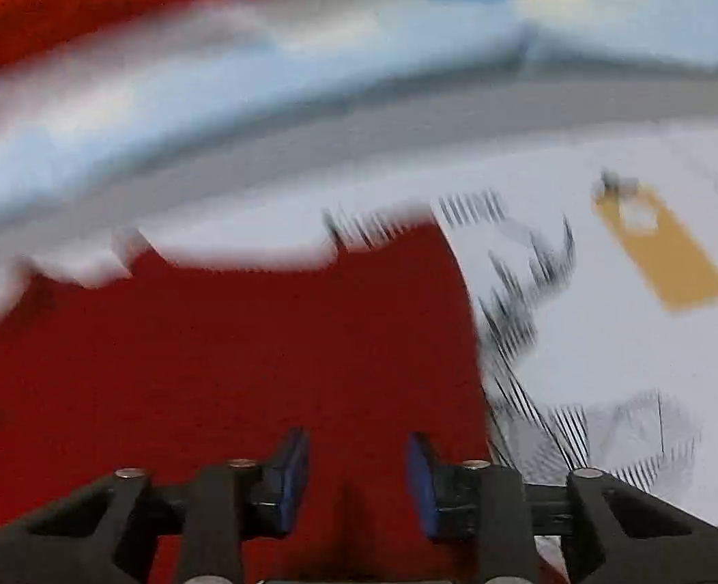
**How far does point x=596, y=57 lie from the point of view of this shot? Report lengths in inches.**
18.2 inches

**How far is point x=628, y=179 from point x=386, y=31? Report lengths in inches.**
12.6 inches

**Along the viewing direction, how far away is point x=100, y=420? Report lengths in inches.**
8.9 inches

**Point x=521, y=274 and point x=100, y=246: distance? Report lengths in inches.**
12.3 inches

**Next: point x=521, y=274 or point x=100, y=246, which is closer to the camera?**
point x=521, y=274

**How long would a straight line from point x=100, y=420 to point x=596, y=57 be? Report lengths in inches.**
21.6 inches

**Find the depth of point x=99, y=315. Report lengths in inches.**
11.8 inches

